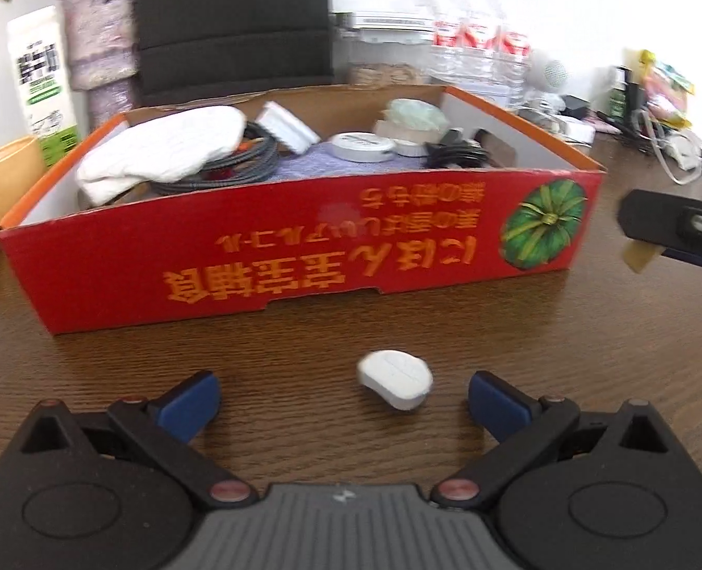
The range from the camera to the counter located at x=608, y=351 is 17.4 cm.
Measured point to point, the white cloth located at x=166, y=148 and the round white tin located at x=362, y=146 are 11.6 cm apart.
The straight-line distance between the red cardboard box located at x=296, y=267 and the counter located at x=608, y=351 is 17.0 cm.
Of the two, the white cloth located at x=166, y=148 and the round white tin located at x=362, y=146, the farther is the round white tin.
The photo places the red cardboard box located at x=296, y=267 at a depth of 17.9 cm.
